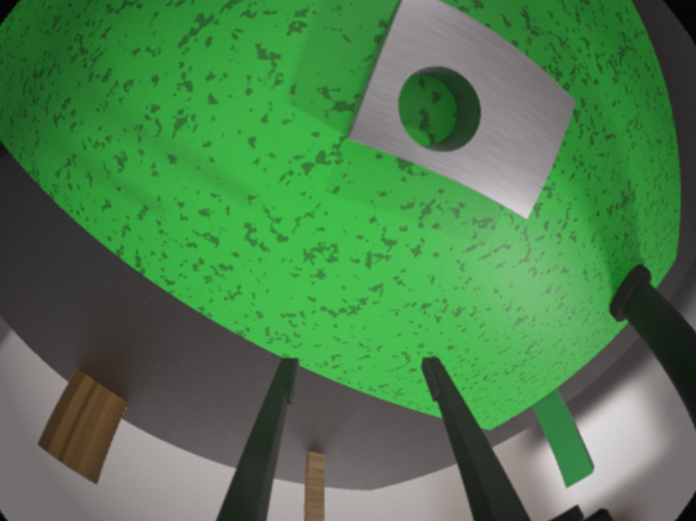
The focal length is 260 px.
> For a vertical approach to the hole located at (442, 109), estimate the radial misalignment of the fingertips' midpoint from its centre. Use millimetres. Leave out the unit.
112
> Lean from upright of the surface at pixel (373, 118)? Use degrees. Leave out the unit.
90
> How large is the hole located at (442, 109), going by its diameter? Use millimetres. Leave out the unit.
42
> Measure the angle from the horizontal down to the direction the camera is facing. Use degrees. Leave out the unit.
59
